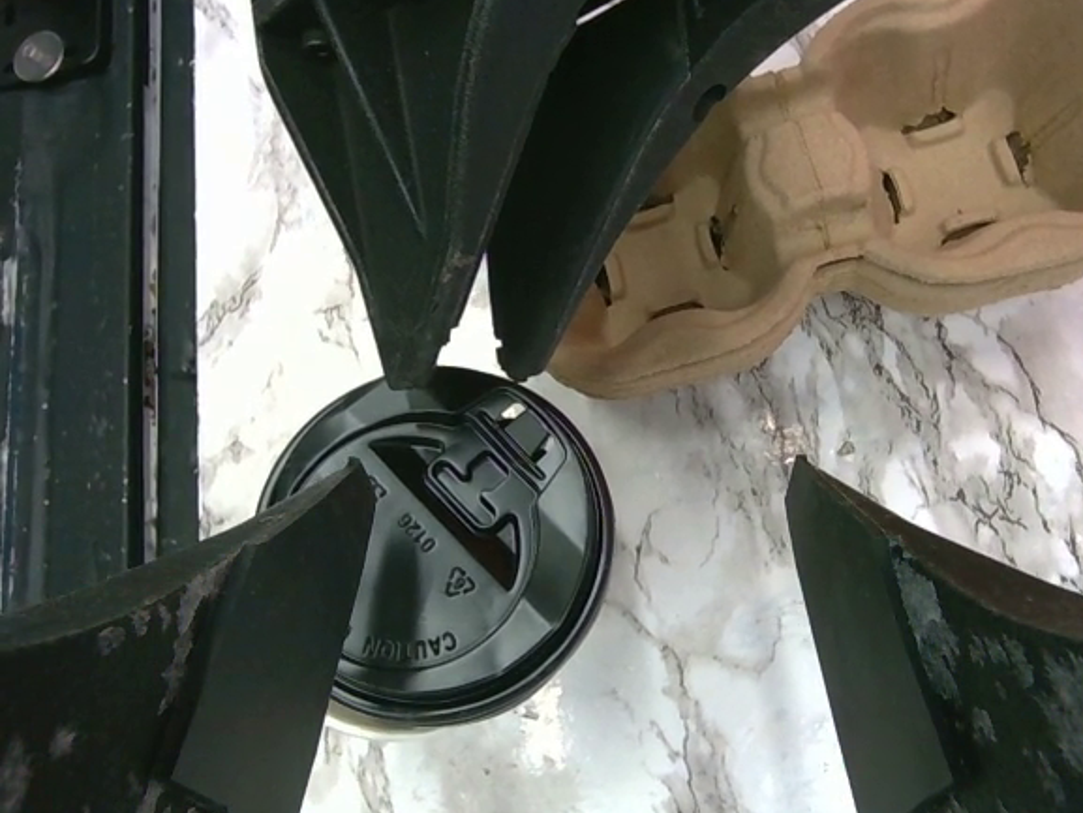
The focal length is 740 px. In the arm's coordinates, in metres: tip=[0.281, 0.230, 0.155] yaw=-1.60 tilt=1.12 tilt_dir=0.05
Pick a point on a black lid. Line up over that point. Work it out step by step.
Black lid: pixel (490, 552)
Spot straight below the gripper: (600, 503)
Offset right in the image ≈ -0.025 m
Offset up in the image ≈ -0.012 m
Image right, in the arm's axes = (cos(yaw), sin(yaw)) = (cos(-1.60), sin(-1.60)) = (-0.029, -1.000)
Image up, in the arm's axes = (-sin(yaw), cos(yaw)) = (1.000, -0.029)
Move = offset right × image right + offset up × image up = -0.025 × (-0.029, -1.000) + (-0.012) × (1.000, -0.029) = (-0.011, 0.025) m
New position = tip + move = (0.281, 0.230) + (-0.011, 0.025) = (0.270, 0.255) m
Distance to move = √((-0.011)² + 0.025²) = 0.027 m
Already lined up (within 0.02 m)? 0.027 ≥ 0.02, so no
